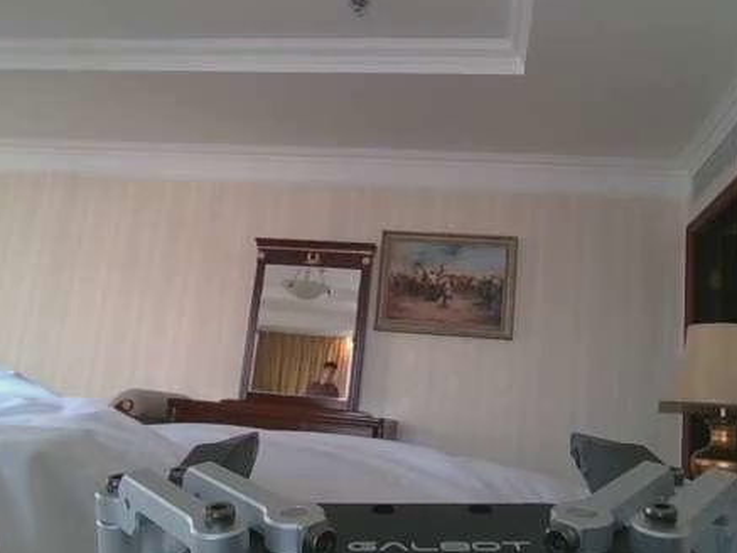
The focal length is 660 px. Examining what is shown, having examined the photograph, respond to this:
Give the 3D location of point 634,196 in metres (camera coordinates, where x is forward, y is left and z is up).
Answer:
(3.740, -1.520, 0.457)

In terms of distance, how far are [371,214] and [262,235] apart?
2.250ft

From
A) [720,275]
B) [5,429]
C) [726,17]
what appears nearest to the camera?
[5,429]

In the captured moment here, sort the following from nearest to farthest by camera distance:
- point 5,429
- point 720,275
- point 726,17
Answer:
point 5,429 < point 726,17 < point 720,275

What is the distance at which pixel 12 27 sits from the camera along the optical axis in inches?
130.33

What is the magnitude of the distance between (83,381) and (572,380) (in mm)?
2898

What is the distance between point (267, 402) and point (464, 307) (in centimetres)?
125.2

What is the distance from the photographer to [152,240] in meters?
4.195

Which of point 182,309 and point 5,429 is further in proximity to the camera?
point 182,309

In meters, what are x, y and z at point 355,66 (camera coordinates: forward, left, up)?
(3.129, 0.061, 0.985)

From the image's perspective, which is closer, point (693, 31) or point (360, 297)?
point (693, 31)

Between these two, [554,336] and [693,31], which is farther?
[554,336]

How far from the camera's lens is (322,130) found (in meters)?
3.824

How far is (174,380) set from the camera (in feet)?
12.996

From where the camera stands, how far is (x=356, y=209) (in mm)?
4010

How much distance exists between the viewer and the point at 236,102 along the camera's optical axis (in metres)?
3.576

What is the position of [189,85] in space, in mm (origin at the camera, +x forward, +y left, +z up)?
(3459, 921, 989)

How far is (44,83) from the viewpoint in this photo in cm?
359.5

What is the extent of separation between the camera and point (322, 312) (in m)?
3.860

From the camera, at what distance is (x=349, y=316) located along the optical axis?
382.9 centimetres

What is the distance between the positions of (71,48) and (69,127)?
2.848 feet

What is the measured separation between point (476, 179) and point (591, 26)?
139.1 cm

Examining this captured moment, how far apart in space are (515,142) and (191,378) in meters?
2.330
